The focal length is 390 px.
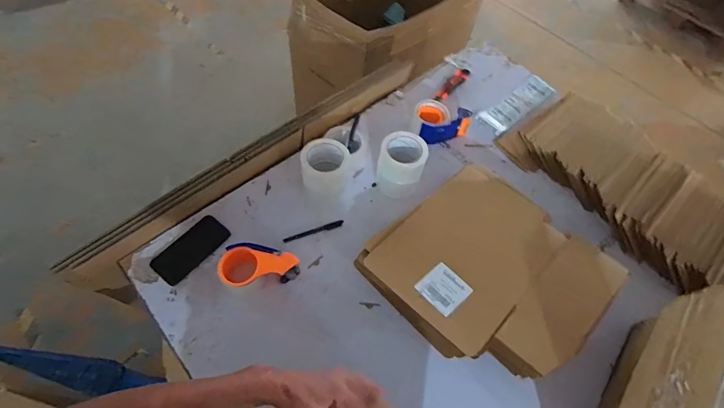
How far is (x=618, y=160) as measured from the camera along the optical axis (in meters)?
1.038

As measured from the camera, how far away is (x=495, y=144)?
108.5cm

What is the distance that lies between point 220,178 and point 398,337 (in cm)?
53.2

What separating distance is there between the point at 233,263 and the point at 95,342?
133.4 cm

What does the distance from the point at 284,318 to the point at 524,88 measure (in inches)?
38.33

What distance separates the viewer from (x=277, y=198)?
0.942m

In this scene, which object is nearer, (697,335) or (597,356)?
(697,335)

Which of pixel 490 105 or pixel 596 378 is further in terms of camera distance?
pixel 490 105

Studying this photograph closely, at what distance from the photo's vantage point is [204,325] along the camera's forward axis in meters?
0.779

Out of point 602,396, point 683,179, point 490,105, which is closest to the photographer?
point 602,396

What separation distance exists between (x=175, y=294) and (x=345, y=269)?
35.5cm

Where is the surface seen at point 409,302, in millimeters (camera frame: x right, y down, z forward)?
(90, 187, 745)

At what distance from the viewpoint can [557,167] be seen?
3.199 ft

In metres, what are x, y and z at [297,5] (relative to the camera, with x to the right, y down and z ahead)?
(-0.246, -0.758, 1.502)

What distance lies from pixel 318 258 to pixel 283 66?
2196 mm

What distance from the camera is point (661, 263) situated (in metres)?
0.862

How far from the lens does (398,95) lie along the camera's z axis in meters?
1.192

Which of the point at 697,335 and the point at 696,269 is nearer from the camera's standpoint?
the point at 697,335

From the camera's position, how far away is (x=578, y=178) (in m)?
0.963

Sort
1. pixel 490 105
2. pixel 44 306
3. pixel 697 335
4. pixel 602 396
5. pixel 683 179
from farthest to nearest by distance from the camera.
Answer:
pixel 44 306
pixel 490 105
pixel 683 179
pixel 602 396
pixel 697 335

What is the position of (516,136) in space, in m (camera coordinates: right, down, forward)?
(0.420, -0.184, 1.071)

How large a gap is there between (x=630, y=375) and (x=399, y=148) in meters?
0.613

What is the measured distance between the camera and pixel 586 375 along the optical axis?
0.801m
